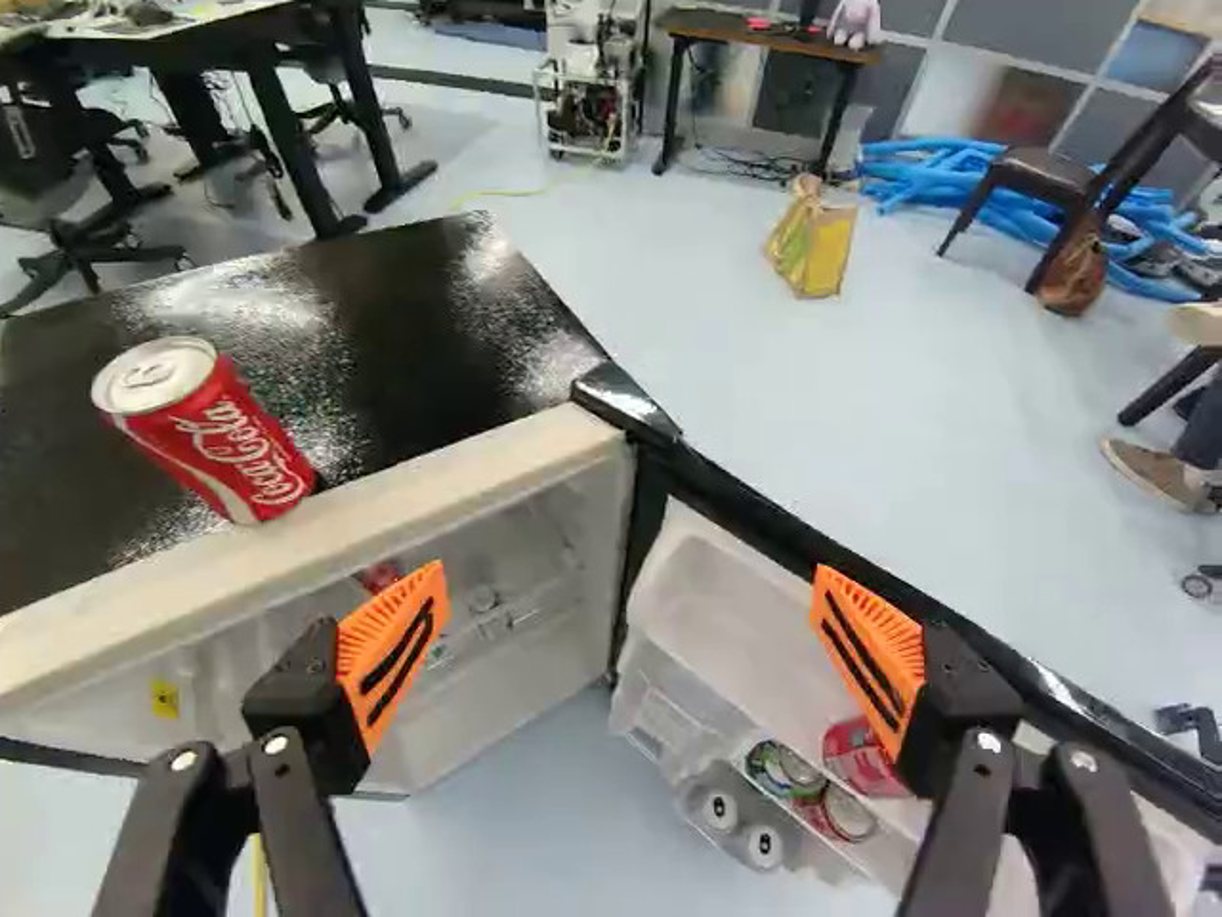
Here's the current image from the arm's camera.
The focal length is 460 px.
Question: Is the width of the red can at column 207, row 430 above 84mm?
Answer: No.

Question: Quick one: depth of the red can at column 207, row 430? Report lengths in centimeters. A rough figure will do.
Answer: Roughly 24cm.

